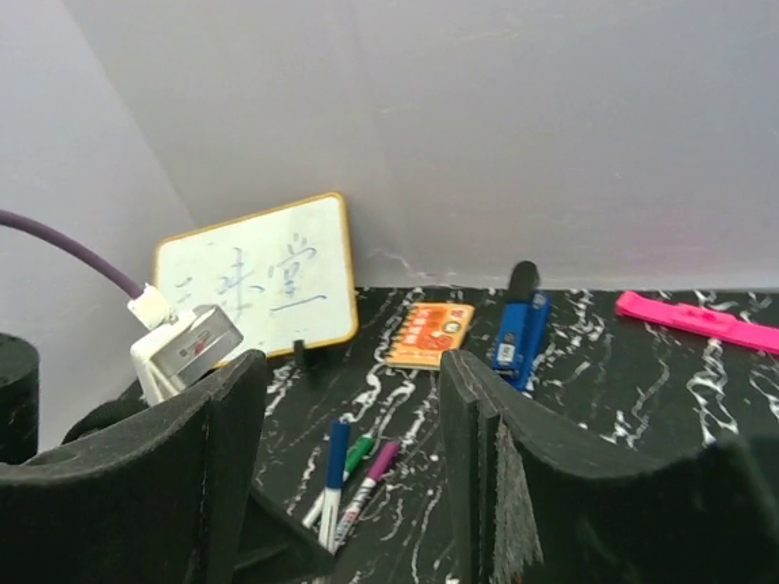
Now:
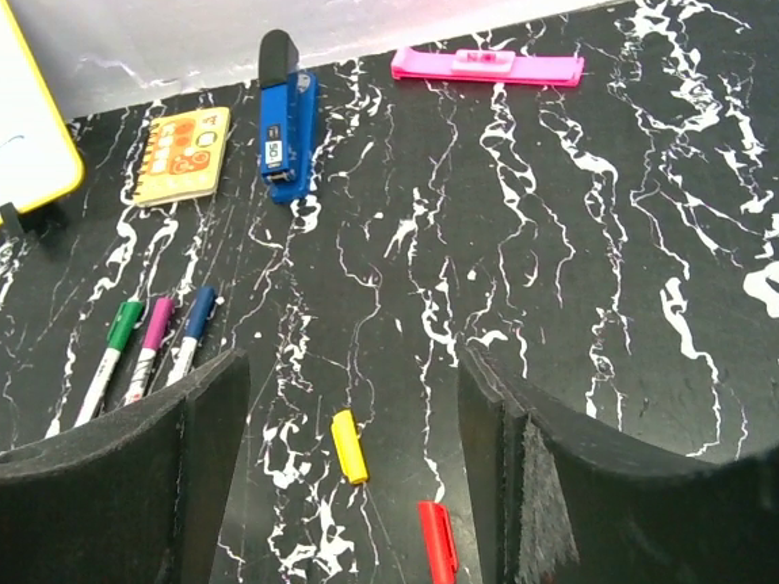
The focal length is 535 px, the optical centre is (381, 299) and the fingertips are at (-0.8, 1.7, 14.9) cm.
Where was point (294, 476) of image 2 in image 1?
out of view
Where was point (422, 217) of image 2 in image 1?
[621, 438]
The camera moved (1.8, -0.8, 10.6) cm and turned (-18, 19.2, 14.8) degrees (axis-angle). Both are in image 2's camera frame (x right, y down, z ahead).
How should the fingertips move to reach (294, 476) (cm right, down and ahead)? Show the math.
Same point in image 1: out of view, so can't triangulate
Estimated depth: about 32.1 cm
Right of the camera = (x - centre x) * depth / focal length = (294 - 381) * 32.1 / 535 = -5.2 cm
Down from the camera = (y - centre y) * depth / focal length = (476 - 299) * 32.1 / 535 = 10.6 cm
From the fingertips = (right, down, depth) - fingertips = (-5.2, 10.6, 32.1) - (-0.8, 1.7, 14.9) = (-4.4, 8.9, 17.2) cm
Would closing now pinch that exact spot? no
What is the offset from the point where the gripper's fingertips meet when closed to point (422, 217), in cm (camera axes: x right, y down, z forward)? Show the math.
Same point in image 1: (621, 438)
Lens distortion: small
Corrected for the turn = (621, 438) rotated by (18, -19.2, -14.8) degrees = (429, 226)
Shift in y = 226 - 217 = 9 px, too small to triangulate
Estimated depth: about 39.2 cm
Right of the camera = (x - centre x) * depth / focal length = (422 - 381) * 39.2 / 535 = 3.0 cm
Down from the camera = (y - centre y) * depth / focal length = (217 - 299) * 39.2 / 535 = -6.0 cm
From the fingertips = (right, down, depth) - fingertips = (3.0, -6.0, 39.2) - (-0.8, 1.7, 14.9) = (3.8, -7.7, 24.3) cm
Would closing now pinch that exact spot? no
